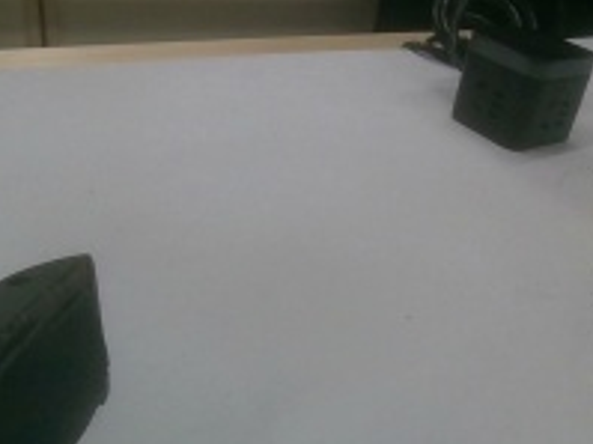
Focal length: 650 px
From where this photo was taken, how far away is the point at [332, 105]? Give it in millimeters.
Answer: 402 millimeters.
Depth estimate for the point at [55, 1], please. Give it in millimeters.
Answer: Around 1405 millimeters.
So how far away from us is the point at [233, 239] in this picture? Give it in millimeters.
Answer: Somewhere near 267 millimeters.
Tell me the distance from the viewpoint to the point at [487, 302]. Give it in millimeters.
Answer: Its depth is about 251 millimeters.
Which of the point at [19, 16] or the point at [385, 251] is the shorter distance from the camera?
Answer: The nearer one is the point at [385, 251].
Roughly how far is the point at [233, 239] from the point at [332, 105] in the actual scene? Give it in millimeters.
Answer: Roughly 163 millimeters.
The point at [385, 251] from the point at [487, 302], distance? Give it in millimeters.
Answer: It comes to 47 millimeters.
